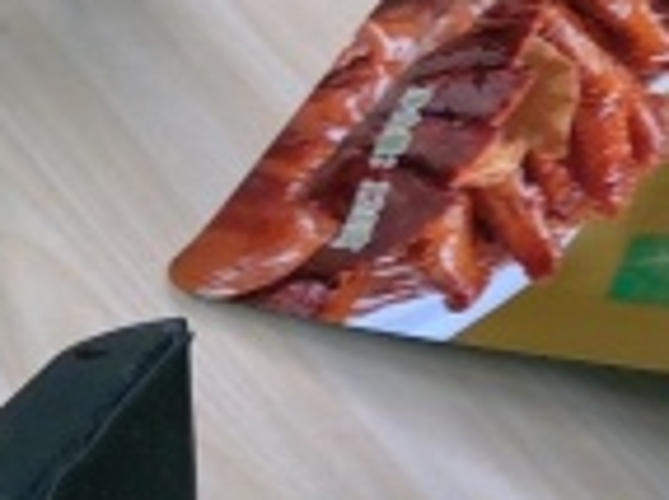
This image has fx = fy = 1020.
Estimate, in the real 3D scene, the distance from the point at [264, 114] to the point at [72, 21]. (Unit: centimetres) 7.1 centimetres.
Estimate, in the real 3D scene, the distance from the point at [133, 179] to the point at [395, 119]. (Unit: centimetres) 6.4 centimetres.
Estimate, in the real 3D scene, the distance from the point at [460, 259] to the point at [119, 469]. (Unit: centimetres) 11.5 centimetres.
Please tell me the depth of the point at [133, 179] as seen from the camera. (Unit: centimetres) 24.2 centimetres.
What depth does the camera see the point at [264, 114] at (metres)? 0.248 metres.
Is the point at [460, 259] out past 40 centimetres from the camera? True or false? False.
